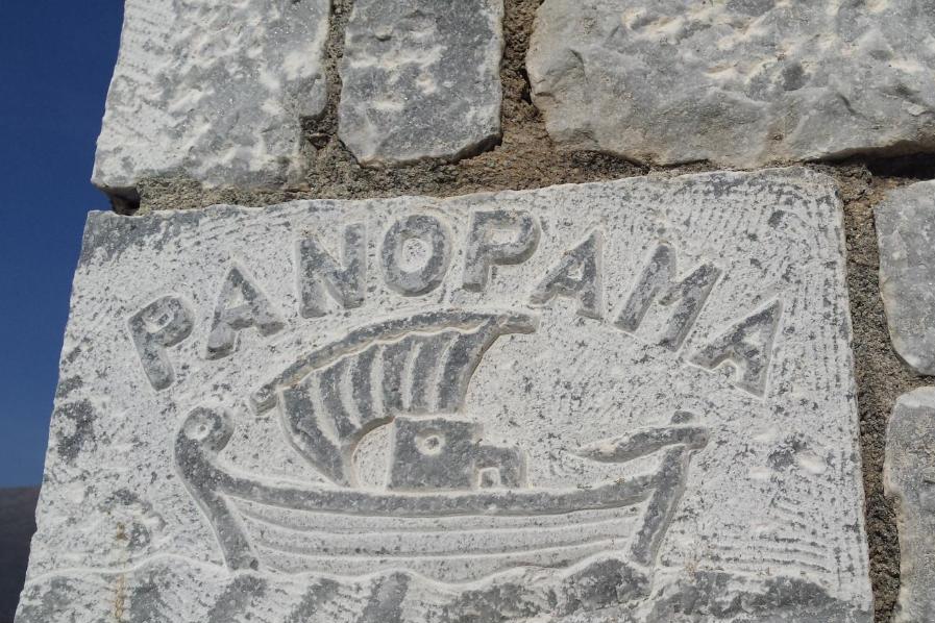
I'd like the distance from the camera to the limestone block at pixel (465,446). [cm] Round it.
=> Looks like 96 centimeters.
